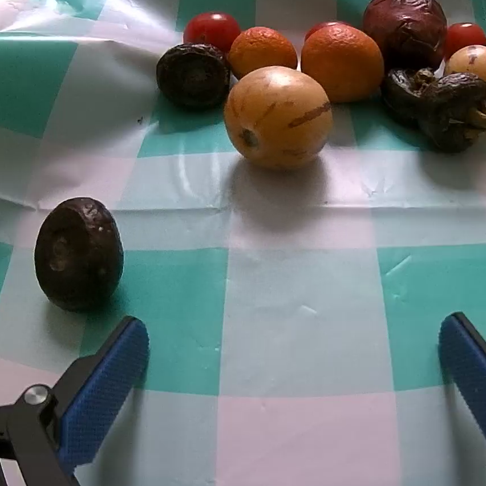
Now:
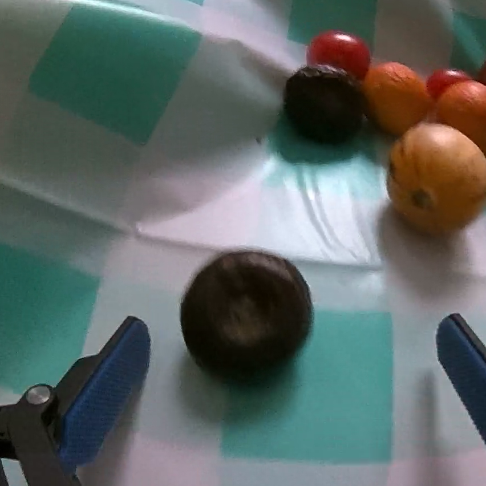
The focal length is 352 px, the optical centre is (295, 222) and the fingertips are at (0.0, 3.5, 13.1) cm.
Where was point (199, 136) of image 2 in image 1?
[84, 124]
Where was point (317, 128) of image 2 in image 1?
[188, 100]
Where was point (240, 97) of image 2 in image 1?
[117, 87]
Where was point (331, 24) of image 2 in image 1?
[211, 8]
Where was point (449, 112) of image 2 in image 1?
[307, 58]
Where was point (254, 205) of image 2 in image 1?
[127, 172]
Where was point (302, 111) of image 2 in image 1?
[172, 88]
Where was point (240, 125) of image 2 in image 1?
[121, 110]
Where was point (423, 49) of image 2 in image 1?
[309, 11]
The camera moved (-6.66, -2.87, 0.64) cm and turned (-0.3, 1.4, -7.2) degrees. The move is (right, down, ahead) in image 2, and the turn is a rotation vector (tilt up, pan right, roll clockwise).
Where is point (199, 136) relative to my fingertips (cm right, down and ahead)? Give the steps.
Same point in image 1: (84, 124)
Lens distortion: too large to triangulate
Depth ~ 15.0 cm
Right of the camera ~ -4.3 cm
Down from the camera ~ -3.8 cm
Offset = (right, down, depth) - fingertips = (-4.3, -3.8, 15.0) - (0.0, 3.5, 13.1) = (-4.3, -7.3, 1.9) cm
Is that point where the fingertips would close? no
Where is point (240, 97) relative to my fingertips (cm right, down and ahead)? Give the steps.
Same point in image 1: (117, 87)
Lens distortion: too large to triangulate
Depth ~ 15.8 cm
Right of the camera ~ -2.6 cm
Down from the camera ~ -5.9 cm
Offset = (right, down, depth) - fingertips = (-2.6, -5.9, 15.8) - (0.0, 3.5, 13.1) = (-2.6, -9.4, 2.7) cm
Is that point where the fingertips would close? no
